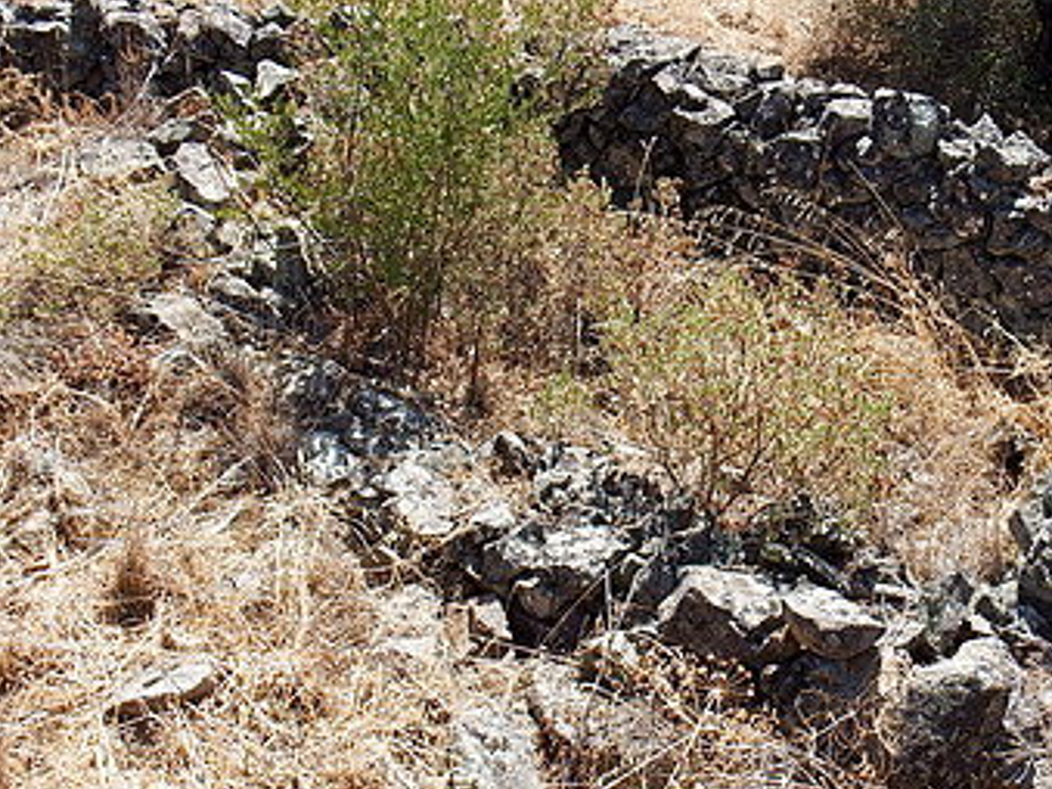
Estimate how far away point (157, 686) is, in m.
3.539
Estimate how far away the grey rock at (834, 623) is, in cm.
363.1
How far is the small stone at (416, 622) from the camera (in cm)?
387.9
